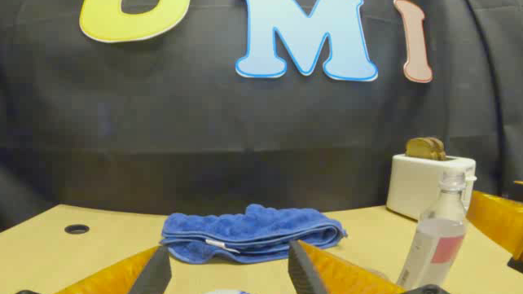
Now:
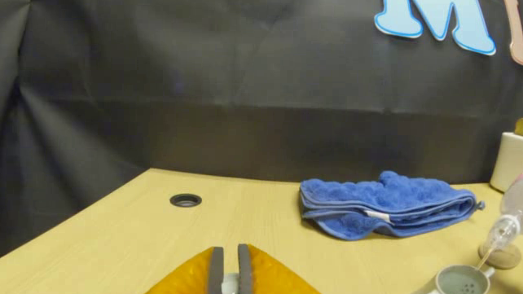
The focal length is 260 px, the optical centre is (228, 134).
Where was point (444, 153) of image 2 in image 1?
[320, 182]
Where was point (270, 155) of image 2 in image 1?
[148, 192]
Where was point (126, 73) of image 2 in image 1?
[33, 124]
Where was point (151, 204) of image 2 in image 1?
[49, 231]
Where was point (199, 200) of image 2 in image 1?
[87, 230]
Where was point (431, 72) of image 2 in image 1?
[297, 108]
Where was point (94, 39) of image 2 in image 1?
[9, 93]
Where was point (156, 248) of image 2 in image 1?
[43, 264]
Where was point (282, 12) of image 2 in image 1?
[151, 67]
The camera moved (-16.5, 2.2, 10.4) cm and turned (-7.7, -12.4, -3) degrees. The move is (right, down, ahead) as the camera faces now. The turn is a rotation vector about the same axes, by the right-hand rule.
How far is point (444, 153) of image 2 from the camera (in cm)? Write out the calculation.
Match in image 1: (320, 182)
Lens distortion: too large to triangulate
Depth ≈ 47.9 cm
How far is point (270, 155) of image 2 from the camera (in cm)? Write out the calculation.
Match in image 1: (148, 192)
Lens distortion: too large to triangulate
Depth ≈ 58.7 cm
